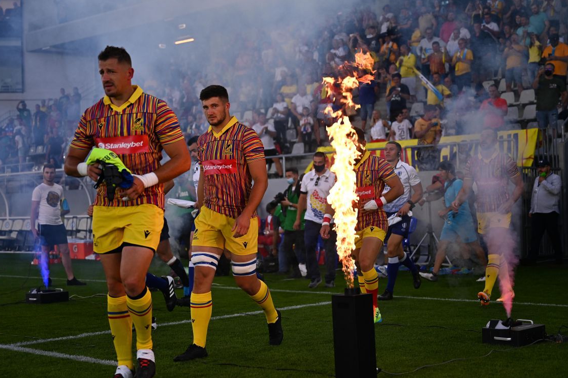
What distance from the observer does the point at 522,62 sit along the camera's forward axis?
48.7ft

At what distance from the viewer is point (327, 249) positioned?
10.1 m

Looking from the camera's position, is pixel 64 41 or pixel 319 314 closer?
pixel 319 314

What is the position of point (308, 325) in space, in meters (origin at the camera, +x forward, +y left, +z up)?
(6.56, -0.24, -1.35)

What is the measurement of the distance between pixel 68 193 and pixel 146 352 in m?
17.3

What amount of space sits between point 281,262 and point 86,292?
3.76m

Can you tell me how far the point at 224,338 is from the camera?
236 inches

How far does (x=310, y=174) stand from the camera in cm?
1088

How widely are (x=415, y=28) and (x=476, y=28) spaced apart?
188 cm

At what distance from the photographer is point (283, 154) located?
17100 mm

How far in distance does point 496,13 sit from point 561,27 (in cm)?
145

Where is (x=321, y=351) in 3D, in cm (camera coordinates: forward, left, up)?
(526, -30, -129)

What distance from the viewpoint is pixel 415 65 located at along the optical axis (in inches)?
633

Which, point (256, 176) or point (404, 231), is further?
point (404, 231)

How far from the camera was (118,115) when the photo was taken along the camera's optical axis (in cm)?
440

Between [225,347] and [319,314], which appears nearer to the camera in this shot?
[225,347]

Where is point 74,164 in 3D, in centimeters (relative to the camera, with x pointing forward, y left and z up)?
(450, 142, 16)

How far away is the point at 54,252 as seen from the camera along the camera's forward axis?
16922 mm

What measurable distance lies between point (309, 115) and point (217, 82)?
453cm

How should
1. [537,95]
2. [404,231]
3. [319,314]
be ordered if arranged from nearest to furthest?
1. [319,314]
2. [404,231]
3. [537,95]

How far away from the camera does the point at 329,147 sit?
48.2 ft

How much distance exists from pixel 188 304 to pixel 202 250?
2.86m

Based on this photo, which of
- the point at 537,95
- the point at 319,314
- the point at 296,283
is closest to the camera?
the point at 319,314
